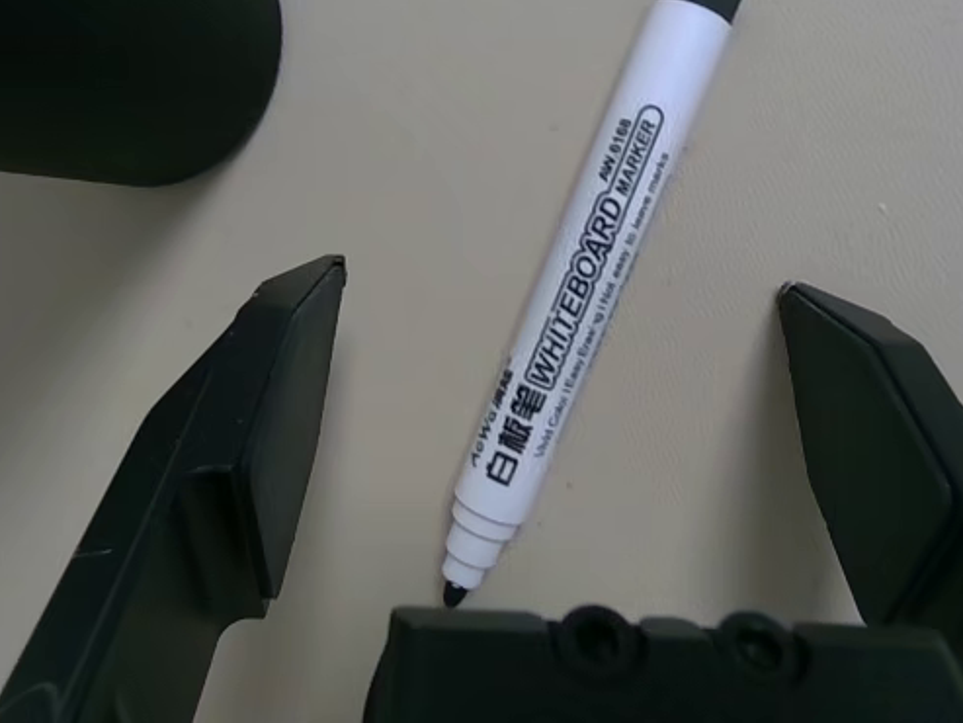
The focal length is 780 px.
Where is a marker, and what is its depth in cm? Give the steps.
Pixel: (670, 67)
Opposite edges: (543, 269), (615, 299)
Apparent size = √((615 − 543)² + (299 − 269)²) = 78 px
Actual size ≈ 1.4 cm
Distance from the camera = focal length × actual size ÷ apparent size = 780 × 1.4 ÷ 78 = 14.0 cm
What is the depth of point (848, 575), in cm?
9.7
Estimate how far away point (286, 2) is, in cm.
16.3
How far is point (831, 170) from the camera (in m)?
0.13
